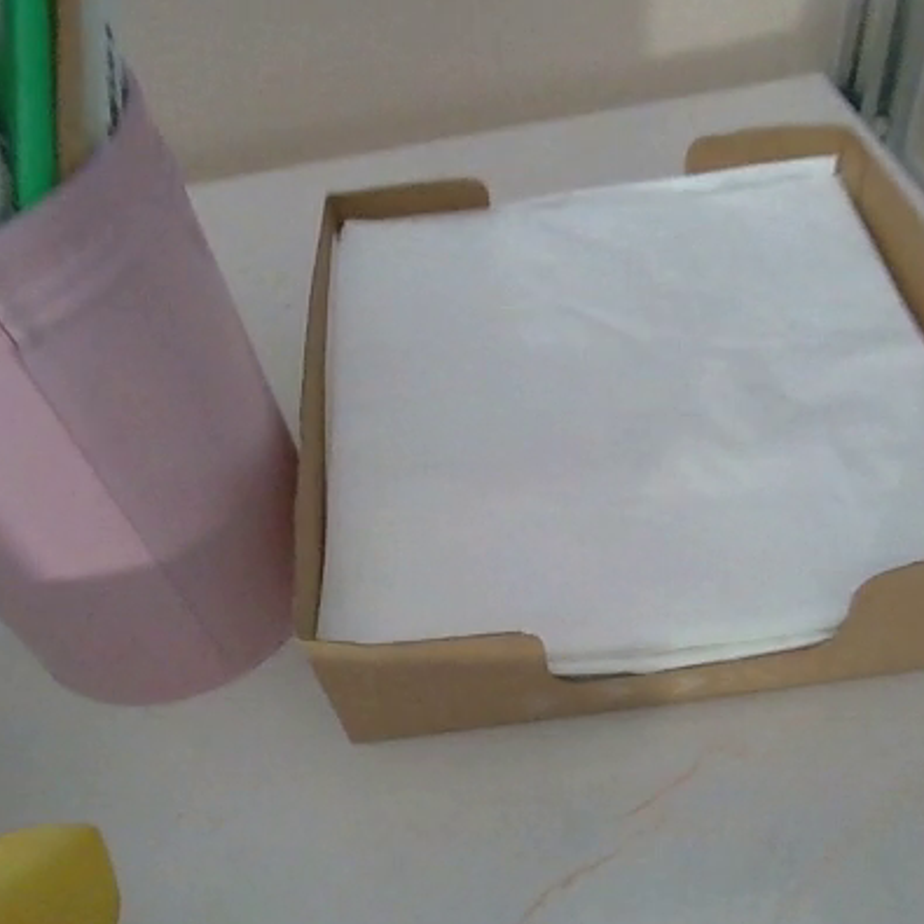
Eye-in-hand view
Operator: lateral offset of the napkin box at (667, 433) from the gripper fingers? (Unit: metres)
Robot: 0.030 m to the right.
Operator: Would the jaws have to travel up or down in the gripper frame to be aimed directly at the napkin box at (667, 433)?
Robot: Down.
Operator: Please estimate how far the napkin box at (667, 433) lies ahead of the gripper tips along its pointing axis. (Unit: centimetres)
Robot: 19.7 cm.
